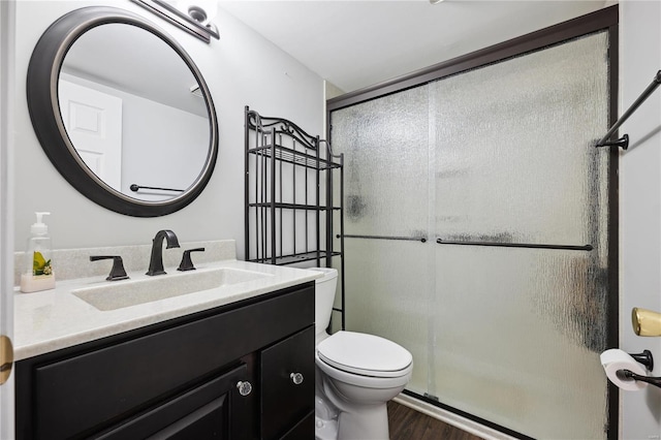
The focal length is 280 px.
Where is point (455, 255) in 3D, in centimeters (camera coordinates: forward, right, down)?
(166, 75, 21)

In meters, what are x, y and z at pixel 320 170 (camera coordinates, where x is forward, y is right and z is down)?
(2.10, -0.07, -0.37)

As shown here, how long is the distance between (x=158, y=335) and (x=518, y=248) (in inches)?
64.1

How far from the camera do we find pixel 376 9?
1446mm

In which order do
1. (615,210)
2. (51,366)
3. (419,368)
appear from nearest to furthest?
(51,366)
(615,210)
(419,368)

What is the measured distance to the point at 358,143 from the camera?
82.4 inches

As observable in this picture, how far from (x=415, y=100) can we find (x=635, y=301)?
146 cm

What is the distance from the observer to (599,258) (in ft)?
4.25

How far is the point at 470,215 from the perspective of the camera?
5.29 feet

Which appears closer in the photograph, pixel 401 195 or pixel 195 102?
pixel 195 102

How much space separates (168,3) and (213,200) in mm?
865

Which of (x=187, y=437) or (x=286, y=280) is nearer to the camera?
(x=187, y=437)

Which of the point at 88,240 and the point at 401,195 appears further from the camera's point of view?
the point at 401,195

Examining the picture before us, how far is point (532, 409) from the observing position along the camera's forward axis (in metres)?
1.43

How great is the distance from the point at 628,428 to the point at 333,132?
2181mm

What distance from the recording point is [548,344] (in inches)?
55.0

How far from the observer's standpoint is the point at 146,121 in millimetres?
1132

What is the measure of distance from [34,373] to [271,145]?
4.19 feet

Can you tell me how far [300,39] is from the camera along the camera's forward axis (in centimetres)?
169

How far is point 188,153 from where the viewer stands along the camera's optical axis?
4.15ft

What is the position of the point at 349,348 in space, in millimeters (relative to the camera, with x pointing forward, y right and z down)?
(1479, 102, 685)

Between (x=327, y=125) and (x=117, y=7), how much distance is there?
1.39m

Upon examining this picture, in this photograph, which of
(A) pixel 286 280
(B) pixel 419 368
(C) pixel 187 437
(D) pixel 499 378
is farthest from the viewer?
(B) pixel 419 368
